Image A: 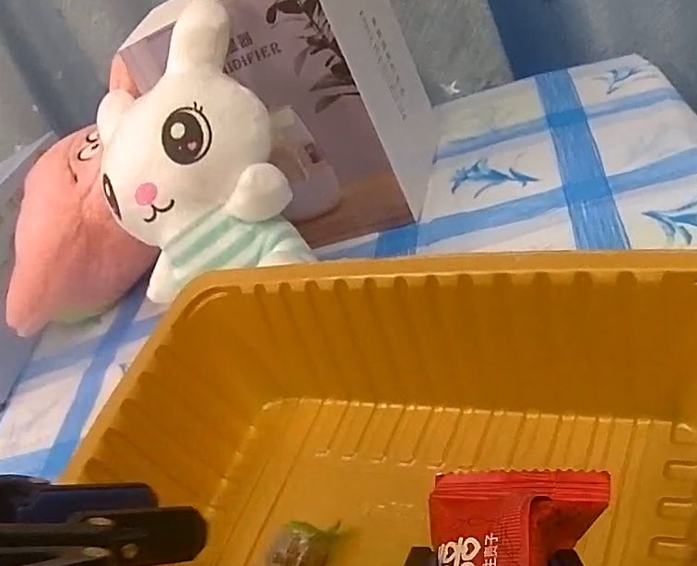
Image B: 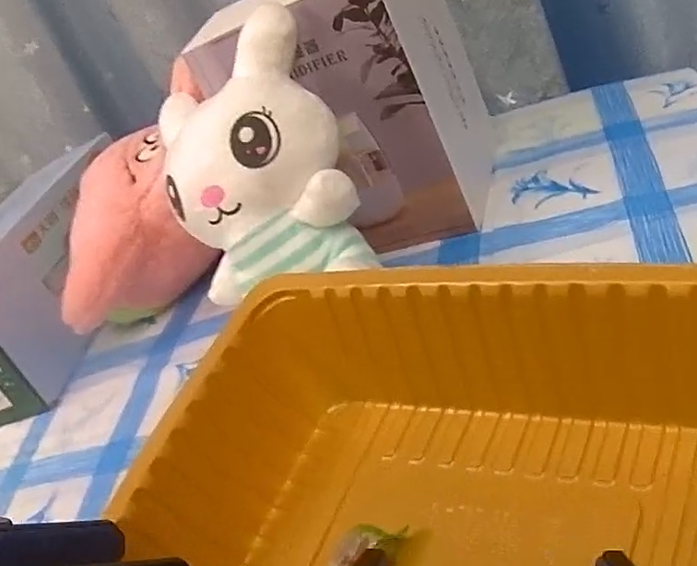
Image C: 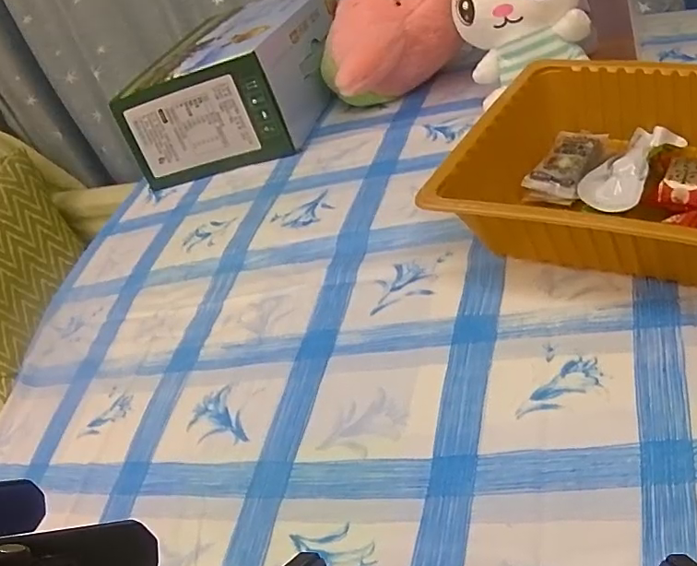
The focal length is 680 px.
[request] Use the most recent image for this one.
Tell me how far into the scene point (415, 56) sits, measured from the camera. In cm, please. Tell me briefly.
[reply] The camera is 71.1 centimetres from point (415, 56).
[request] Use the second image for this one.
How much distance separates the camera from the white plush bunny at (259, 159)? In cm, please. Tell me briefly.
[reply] Around 35.5 centimetres.
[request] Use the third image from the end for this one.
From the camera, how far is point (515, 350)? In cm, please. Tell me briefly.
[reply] Maybe 26.2 centimetres.
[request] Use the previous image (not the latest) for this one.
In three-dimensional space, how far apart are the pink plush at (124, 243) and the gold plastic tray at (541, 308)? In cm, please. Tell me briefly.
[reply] Roughly 33.3 centimetres in a straight line.
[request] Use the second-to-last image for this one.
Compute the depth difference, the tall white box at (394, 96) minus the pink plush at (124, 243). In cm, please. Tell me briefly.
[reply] Estimated -9.4 centimetres.
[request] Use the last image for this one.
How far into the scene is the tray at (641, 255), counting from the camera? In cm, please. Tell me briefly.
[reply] Close to 39.5 centimetres.
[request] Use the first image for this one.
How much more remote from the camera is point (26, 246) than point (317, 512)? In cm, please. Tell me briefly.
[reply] Around 20.2 centimetres, I think.
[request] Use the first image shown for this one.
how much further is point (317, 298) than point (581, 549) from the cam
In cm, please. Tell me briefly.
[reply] Depth difference is 8.3 centimetres.
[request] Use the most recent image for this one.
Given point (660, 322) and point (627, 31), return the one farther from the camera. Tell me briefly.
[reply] Looks like point (627, 31).
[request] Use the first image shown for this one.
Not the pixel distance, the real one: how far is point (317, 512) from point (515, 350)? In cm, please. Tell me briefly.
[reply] 11.0 centimetres
